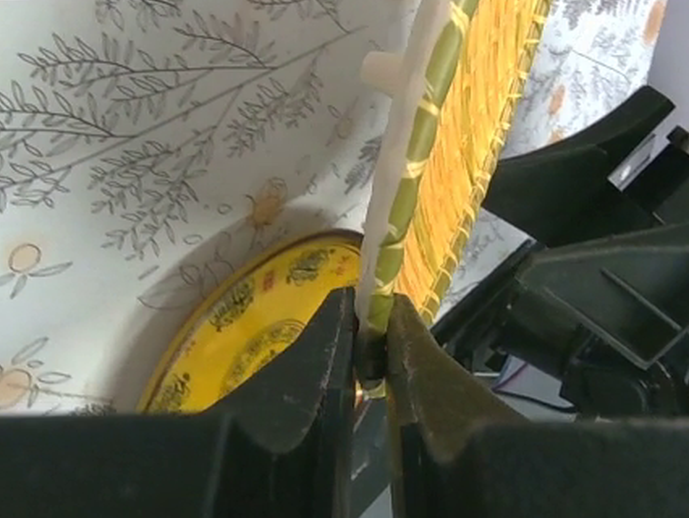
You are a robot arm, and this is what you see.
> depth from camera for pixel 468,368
That's 45.6 cm.
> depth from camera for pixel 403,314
That's 12.2 cm.
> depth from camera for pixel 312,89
That's 23.7 cm.
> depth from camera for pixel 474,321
That's 44.5 cm.
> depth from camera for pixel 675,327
That's 26.9 cm.
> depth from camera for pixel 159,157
That's 19.8 cm.
